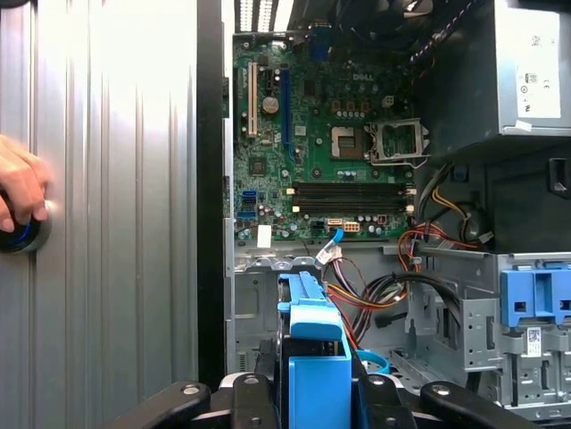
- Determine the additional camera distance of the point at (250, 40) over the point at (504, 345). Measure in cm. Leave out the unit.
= 12.7
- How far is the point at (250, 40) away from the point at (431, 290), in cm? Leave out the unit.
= 36.1
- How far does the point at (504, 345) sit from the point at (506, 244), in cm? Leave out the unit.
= 17.5
